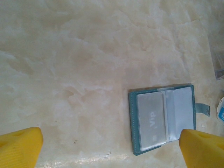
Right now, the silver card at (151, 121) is 15.8 centimetres from the gripper tips.
